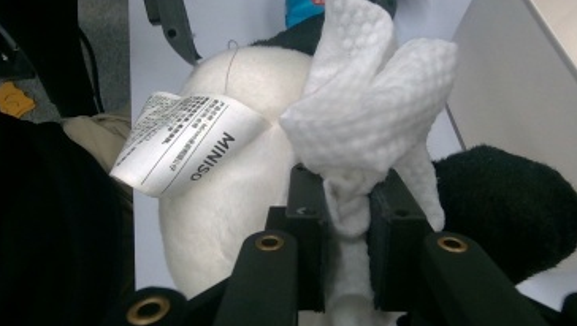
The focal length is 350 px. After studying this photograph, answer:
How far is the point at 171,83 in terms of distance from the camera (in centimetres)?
37.0

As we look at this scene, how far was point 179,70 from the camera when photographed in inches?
14.86

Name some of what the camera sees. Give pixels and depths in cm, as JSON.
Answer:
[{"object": "white wipe", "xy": [370, 108], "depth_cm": 8.4}]

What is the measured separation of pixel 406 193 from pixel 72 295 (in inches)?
14.00

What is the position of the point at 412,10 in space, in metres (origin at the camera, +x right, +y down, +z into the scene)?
(0.163, -0.200, 0.440)

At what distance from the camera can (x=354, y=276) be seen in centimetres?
8.5

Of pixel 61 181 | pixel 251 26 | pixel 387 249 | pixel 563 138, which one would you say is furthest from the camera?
pixel 251 26

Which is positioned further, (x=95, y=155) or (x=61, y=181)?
(x=95, y=155)

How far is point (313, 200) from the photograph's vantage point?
82 millimetres

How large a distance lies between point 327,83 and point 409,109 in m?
0.023

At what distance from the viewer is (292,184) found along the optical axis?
0.090 metres

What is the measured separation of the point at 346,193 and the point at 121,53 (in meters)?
1.414

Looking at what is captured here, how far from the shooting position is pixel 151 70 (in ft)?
1.233

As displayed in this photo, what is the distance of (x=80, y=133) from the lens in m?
0.435

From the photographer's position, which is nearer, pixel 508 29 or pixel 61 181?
pixel 508 29

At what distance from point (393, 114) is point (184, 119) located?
0.220 ft

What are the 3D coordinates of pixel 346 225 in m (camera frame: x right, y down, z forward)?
(0.016, 0.017, 0.091)

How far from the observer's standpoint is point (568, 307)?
5.3 centimetres
